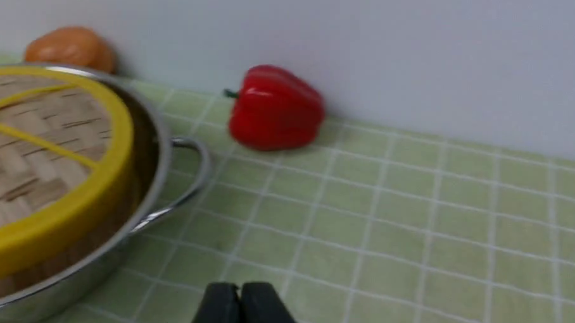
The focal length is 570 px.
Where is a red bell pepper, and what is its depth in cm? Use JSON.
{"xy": [277, 113], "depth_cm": 49.9}
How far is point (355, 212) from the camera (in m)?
0.475
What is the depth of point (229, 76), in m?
0.584
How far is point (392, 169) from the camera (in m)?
0.510
